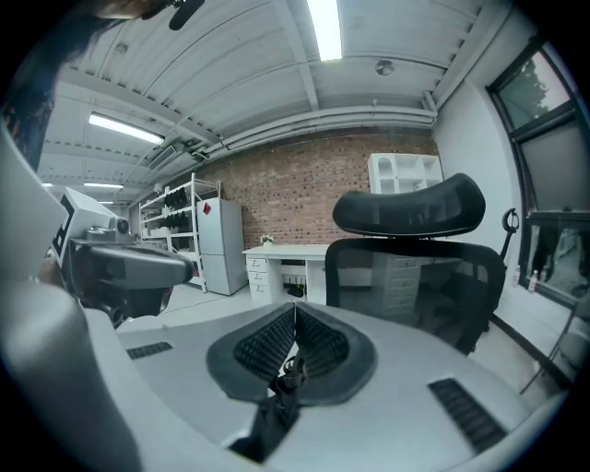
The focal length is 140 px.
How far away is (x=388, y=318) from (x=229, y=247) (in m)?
2.03

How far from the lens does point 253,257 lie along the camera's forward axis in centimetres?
169.3

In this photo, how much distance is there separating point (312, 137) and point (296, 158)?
1.316 feet

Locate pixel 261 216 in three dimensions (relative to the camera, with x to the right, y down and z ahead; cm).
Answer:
(-54.8, -29.5, 220.8)

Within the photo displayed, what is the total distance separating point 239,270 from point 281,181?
5.175 feet

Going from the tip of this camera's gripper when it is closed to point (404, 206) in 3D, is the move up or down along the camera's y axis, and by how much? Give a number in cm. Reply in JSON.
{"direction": "up", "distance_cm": 11.9}

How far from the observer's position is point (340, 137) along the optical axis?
1.75 metres

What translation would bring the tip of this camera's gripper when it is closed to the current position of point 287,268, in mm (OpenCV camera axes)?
(-114, 465, 1952)

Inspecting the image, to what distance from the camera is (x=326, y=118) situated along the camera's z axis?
1.49m

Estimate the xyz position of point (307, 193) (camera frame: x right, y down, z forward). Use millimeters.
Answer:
(178, -599, 1969)

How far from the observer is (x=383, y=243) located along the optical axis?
370mm

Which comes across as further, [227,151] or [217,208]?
[227,151]

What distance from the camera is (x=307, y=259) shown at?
58.77 inches

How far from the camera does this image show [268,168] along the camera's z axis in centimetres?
209.0

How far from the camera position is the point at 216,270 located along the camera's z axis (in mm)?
1878

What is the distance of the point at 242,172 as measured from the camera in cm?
222.5

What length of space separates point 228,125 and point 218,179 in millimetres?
999

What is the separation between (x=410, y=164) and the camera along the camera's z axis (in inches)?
53.32

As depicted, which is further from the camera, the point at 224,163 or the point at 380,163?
the point at 224,163

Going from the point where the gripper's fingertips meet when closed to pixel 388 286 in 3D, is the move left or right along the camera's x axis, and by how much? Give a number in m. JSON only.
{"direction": "right", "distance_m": 0.271}

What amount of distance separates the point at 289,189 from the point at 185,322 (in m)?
2.23

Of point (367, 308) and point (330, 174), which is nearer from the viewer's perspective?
point (367, 308)

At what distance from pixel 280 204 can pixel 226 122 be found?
5.432ft

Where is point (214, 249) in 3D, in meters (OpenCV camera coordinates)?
(-1.165, 0.216, 1.840)

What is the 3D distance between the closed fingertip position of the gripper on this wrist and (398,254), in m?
0.37

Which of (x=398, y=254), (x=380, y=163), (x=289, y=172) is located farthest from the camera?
(x=289, y=172)

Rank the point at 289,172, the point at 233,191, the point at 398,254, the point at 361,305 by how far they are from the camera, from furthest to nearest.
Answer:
1. the point at 233,191
2. the point at 289,172
3. the point at 361,305
4. the point at 398,254
